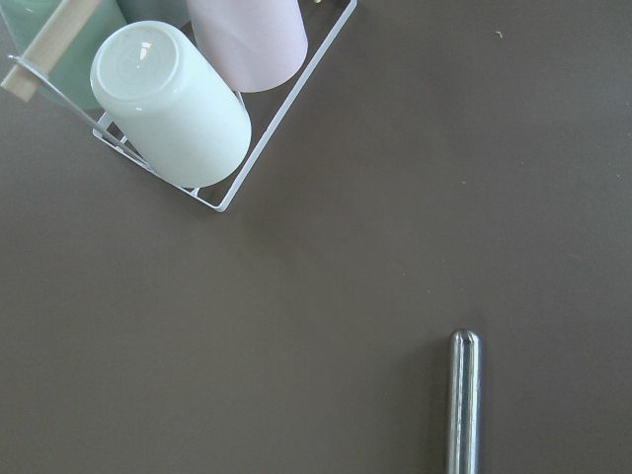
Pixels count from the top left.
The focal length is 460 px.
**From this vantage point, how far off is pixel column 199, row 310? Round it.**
About 15 inches

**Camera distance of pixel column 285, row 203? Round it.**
About 15 inches

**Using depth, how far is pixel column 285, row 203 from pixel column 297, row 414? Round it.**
About 7 inches

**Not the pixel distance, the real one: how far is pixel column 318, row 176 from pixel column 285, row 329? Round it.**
About 5 inches

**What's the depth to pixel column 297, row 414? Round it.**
About 14 inches

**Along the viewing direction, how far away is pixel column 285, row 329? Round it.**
About 15 inches

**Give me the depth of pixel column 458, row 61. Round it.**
About 16 inches

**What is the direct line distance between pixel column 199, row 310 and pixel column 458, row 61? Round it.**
About 12 inches

